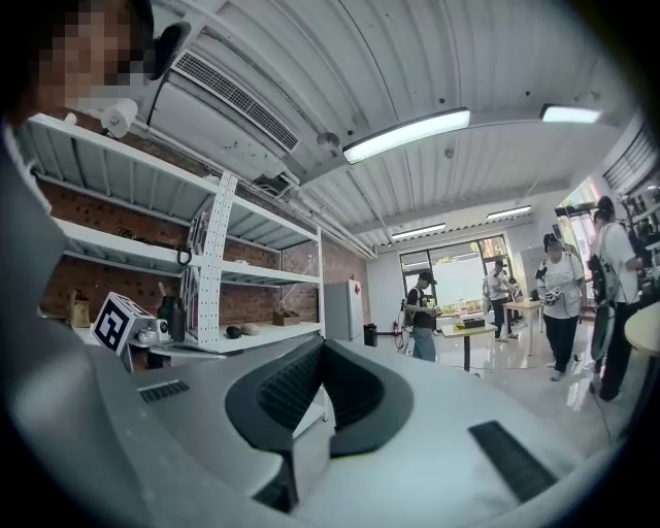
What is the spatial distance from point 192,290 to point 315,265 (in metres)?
1.872

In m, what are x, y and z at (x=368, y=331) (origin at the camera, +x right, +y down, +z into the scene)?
(0.977, 1.596, 3.412)

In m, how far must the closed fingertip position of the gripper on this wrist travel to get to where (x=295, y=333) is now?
1.056

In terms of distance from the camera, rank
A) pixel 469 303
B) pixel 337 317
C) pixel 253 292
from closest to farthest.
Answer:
pixel 253 292
pixel 337 317
pixel 469 303

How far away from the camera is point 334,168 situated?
1.623 m

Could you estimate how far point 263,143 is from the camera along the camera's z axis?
3.915 feet

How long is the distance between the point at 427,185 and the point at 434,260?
299.4 centimetres

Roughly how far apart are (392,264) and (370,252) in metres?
1.134

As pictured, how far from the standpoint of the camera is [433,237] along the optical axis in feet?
13.386

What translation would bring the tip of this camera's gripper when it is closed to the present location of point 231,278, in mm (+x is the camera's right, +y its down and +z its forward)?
(-813, 81, 1114)

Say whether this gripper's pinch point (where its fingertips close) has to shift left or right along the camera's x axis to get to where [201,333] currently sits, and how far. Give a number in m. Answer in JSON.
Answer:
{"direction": "left", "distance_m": 0.570}

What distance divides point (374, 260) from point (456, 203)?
2993 millimetres

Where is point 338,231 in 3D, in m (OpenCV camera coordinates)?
(0.236, -0.634, 3.057)

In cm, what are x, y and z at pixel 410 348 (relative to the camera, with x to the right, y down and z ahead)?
(182.4, 184.0, 290.6)

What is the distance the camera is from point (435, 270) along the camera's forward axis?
420.2 centimetres

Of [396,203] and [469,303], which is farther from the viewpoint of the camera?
[469,303]

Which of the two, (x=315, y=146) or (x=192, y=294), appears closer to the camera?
(x=192, y=294)

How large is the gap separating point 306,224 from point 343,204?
757 mm

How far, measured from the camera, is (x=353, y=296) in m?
2.203

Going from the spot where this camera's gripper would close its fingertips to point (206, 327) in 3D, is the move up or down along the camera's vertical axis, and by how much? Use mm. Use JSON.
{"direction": "down", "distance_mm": 249}

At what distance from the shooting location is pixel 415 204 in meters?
2.660

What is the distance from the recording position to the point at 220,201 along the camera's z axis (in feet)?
2.424

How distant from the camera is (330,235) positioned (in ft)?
9.478

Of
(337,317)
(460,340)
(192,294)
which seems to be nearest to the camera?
(192,294)

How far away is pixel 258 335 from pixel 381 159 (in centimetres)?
223.6

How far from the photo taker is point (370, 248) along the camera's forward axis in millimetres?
4929
